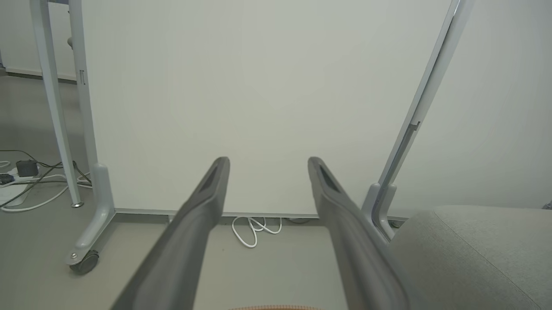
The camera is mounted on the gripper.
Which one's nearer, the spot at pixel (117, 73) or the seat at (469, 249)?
the seat at (469, 249)
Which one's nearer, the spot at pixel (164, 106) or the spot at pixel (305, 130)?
the spot at pixel (164, 106)
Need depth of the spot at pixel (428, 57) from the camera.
about 641 mm
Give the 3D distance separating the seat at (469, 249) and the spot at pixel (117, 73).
about 920 mm
